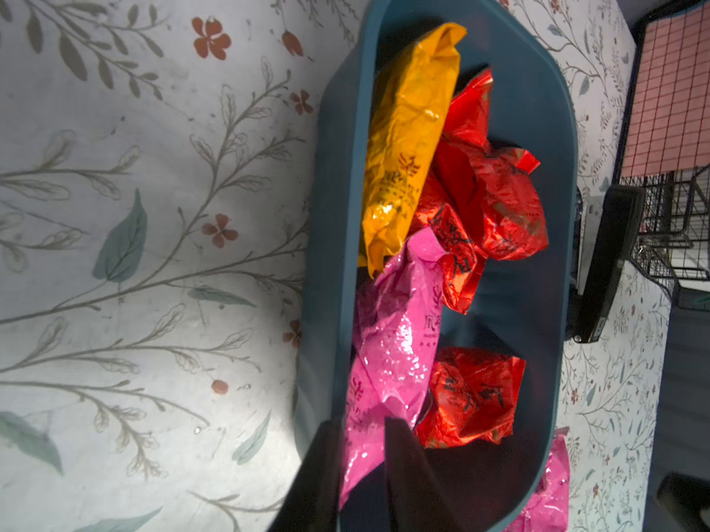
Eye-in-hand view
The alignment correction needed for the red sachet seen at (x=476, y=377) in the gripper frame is 71 millimetres right and 49 millimetres down.
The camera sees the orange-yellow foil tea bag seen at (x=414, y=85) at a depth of 123 millimetres.
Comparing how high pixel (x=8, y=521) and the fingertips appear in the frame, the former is lower.
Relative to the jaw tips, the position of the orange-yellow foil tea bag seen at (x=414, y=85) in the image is higher.
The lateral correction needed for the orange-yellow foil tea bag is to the right.
